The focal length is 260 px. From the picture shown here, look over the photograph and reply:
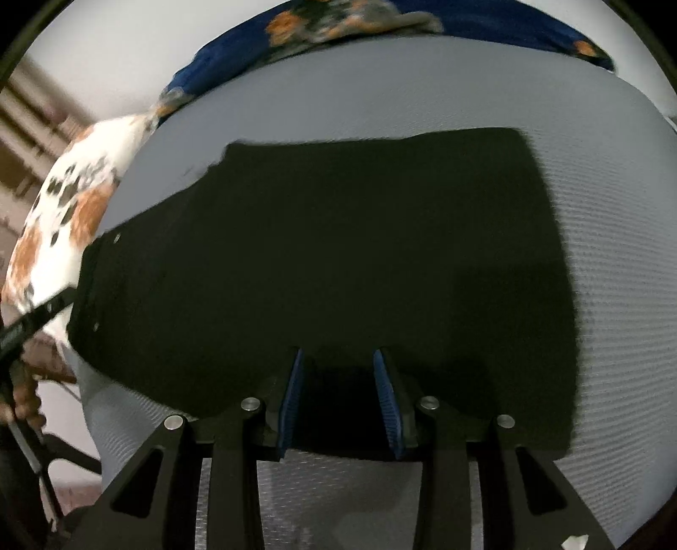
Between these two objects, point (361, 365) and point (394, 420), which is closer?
point (394, 420)

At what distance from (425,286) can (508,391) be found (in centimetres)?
7.1

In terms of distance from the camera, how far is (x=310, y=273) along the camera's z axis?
15.7 cm

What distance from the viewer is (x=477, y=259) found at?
0.425 feet

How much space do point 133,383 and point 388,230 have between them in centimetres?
24.2

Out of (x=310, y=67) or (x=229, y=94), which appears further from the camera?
(x=229, y=94)

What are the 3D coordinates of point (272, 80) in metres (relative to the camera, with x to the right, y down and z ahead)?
(-0.101, -0.329, 0.314)

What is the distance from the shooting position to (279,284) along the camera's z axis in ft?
0.528

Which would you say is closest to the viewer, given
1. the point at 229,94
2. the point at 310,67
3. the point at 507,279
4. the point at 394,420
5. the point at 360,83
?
the point at 394,420

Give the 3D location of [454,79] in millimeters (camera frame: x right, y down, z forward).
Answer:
(127, -224, 196)

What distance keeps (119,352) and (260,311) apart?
0.174 m

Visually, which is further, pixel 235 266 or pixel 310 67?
pixel 310 67

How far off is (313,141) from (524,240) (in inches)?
7.46

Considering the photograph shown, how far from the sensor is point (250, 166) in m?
0.216

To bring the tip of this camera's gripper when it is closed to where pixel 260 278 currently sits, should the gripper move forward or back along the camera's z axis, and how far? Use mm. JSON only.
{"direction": "forward", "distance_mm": 38}

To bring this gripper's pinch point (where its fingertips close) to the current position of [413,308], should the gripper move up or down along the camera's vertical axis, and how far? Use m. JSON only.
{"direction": "up", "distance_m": 0.026}

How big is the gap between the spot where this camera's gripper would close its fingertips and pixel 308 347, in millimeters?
20

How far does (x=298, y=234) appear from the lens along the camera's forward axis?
171mm

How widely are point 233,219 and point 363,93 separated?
0.191 metres

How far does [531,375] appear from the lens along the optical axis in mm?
98

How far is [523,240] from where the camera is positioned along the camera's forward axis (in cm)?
12.4

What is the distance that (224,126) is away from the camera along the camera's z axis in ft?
0.990

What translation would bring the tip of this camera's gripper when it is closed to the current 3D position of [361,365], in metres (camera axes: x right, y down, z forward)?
(0.012, 0.003, 0.000)

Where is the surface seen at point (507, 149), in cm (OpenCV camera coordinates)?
(13.3, -10.6, 15.1)

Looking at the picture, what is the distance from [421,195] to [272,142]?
0.174m

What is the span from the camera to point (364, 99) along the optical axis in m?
0.221

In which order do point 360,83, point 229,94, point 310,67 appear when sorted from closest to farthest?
point 360,83, point 310,67, point 229,94
